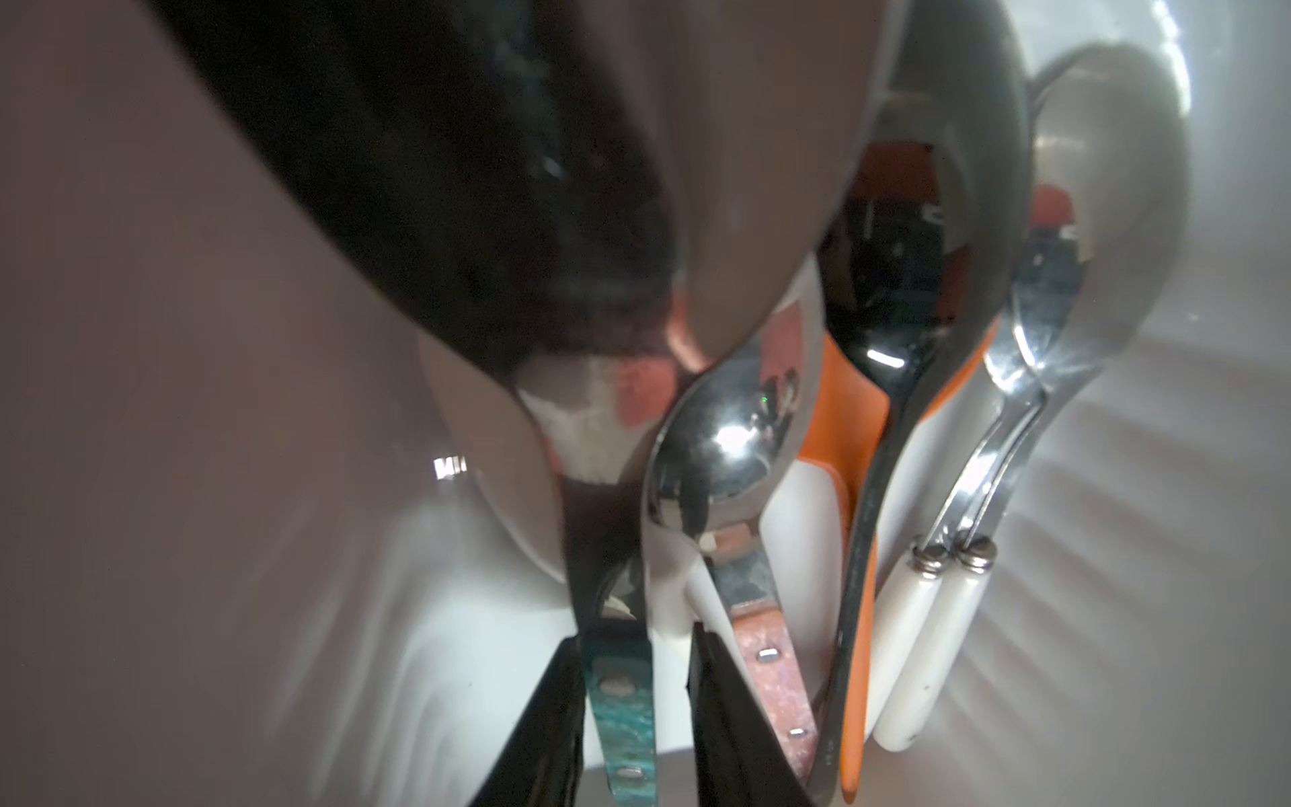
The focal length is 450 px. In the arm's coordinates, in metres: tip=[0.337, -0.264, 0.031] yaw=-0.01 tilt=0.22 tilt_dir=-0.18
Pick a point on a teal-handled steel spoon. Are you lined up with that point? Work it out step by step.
Teal-handled steel spoon: at (619, 705)
Where the gripper would land: (641, 656)
Gap right in the picture ≈ -0.006 m
Gap up in the picture ≈ -0.003 m
Picture right, in the arm's axes = (cos(yaw), sin(yaw)) = (cos(-0.01), sin(-0.01)) = (1.000, -0.010)
Picture up, in the arm's axes = (-sin(yaw), cos(yaw)) = (0.010, 1.000)
Move = gap right × picture right + gap up × picture up = -0.006 × (1.000, -0.010) + (-0.003) × (0.010, 1.000) = (-0.006, -0.003) m
Target = tip + move = (0.337, -0.264) + (-0.006, -0.003) = (0.331, -0.267) m
Distance to move = √((-0.006)² + (-0.003)²) = 0.007 m
Lined up (within 0.02 m)? 0.007 < 0.02, so yes
